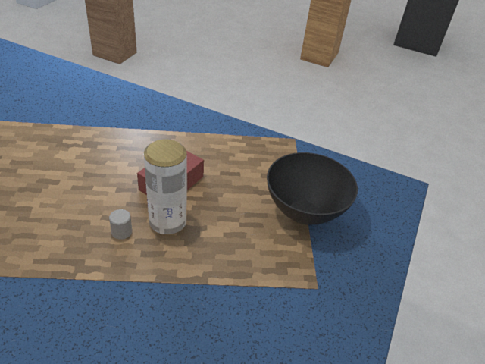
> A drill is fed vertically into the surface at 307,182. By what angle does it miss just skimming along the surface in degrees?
38°
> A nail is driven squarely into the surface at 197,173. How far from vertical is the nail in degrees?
90°
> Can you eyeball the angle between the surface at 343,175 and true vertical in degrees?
17°
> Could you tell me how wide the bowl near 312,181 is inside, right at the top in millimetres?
126 millimeters
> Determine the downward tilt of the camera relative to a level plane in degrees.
43°
